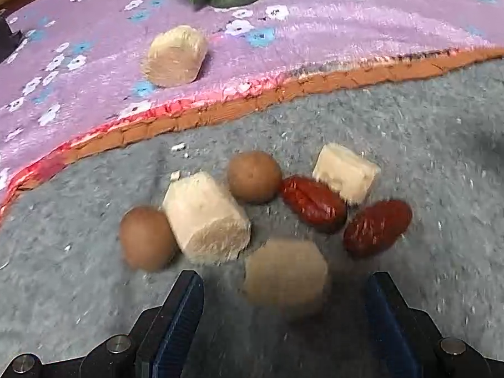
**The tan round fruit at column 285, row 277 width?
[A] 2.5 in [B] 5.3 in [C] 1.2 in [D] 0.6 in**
C

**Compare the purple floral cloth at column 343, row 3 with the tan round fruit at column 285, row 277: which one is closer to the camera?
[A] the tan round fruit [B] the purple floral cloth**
A

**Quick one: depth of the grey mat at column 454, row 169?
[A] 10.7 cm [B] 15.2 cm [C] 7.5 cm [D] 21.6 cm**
B

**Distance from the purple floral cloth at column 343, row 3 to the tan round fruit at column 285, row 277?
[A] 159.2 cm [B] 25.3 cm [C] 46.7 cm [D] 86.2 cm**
B

